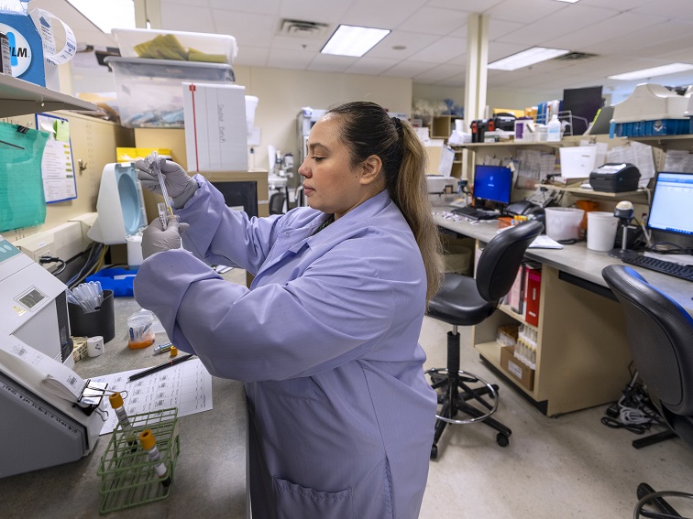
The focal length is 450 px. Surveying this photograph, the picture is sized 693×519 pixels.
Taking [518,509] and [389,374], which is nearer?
[389,374]

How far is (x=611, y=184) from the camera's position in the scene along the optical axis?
207 cm

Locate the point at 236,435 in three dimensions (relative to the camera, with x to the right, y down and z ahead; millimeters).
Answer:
(-208, 338, 883)

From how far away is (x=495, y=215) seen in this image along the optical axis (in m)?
3.25

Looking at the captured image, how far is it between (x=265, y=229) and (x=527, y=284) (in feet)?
4.65

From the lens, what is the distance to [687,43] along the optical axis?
524 centimetres

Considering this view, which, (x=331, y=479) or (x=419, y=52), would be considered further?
(x=419, y=52)

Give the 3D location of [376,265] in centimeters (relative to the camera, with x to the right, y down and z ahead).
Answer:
(6, 1, 81)

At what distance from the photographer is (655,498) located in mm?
1579

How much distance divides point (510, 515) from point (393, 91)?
24.0 feet

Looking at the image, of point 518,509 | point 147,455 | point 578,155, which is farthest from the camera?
point 578,155

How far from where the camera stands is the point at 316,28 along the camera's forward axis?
16.3 feet

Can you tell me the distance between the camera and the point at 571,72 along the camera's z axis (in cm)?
712

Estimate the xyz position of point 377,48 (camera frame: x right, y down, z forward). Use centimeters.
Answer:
(40, -270, 574)

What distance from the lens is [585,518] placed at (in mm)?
1594

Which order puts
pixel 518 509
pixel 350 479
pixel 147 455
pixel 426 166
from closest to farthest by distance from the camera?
pixel 147 455 < pixel 350 479 < pixel 426 166 < pixel 518 509

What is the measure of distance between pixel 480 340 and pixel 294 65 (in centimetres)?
570

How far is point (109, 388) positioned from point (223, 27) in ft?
15.9

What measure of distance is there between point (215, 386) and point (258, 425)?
15 cm

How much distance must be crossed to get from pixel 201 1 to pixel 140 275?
4.26m

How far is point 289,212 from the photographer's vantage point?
59.0 inches

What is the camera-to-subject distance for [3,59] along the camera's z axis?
77cm
